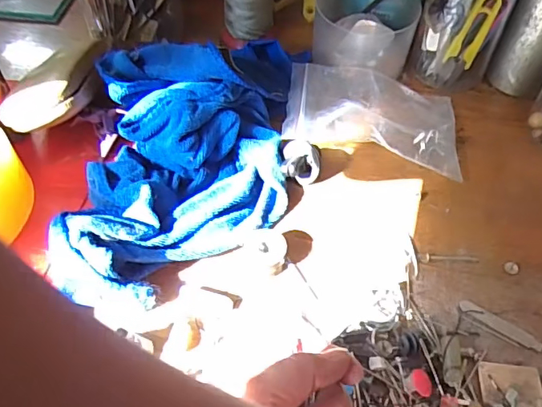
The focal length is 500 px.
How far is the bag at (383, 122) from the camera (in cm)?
43.3
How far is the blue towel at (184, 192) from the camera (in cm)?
38.6
